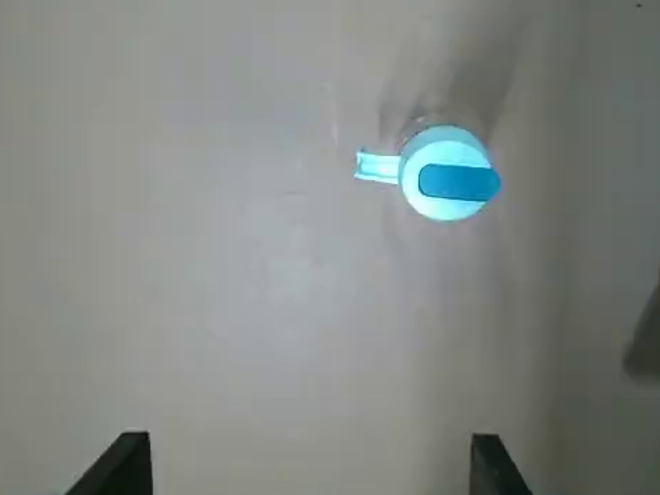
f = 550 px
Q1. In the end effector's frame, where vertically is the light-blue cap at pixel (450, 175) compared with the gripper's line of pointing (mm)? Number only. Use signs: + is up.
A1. +84

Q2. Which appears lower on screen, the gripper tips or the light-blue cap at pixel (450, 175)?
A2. the gripper tips

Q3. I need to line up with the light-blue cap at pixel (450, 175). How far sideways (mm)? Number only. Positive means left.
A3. -74

